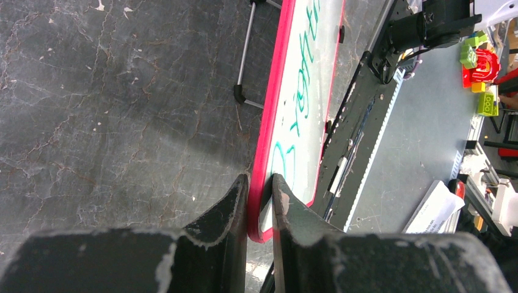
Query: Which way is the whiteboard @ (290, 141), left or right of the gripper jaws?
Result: right
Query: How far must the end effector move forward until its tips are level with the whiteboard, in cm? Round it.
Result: 3 cm
